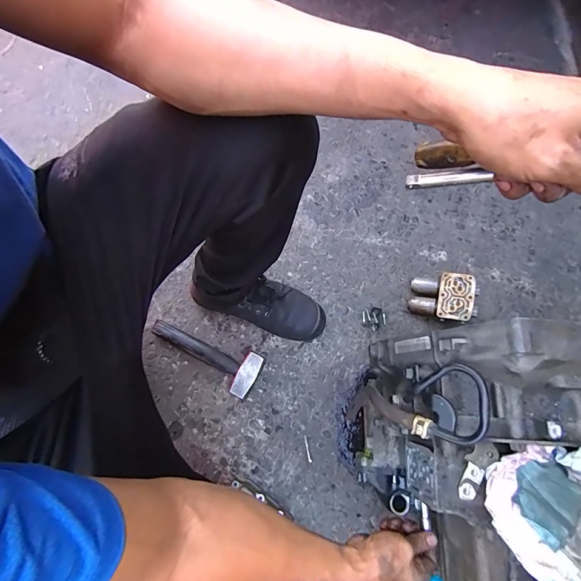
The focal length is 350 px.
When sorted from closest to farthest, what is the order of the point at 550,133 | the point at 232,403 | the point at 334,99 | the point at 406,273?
the point at 550,133 < the point at 334,99 < the point at 232,403 < the point at 406,273

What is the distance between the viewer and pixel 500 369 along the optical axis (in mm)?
365

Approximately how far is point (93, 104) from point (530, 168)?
1043 millimetres

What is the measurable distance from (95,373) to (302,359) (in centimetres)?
43.0

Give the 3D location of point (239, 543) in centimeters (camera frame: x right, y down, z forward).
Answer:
(-5.2, 25.9, 35.5)

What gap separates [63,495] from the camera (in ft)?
0.80

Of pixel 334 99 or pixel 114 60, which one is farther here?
pixel 114 60

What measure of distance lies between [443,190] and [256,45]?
75.8 cm

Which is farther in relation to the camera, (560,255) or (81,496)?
(560,255)

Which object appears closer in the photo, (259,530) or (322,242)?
(259,530)

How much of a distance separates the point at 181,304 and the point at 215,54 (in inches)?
23.48

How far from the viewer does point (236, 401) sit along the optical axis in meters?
0.71

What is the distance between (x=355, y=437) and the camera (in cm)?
69.7

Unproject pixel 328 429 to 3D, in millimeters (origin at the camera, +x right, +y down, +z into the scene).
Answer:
(77, 280, 701)

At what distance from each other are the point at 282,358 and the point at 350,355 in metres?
0.15

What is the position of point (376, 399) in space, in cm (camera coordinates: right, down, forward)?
(11.1, 13.9, 44.4)

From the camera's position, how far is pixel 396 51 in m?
0.22

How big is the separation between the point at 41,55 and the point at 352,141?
86.1 cm

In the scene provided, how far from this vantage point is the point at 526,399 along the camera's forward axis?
14.88 inches

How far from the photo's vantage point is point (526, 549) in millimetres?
333

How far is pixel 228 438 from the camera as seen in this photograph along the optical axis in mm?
694

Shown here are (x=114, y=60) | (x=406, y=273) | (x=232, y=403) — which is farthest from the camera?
(x=406, y=273)

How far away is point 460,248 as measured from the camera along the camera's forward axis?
82.6 centimetres
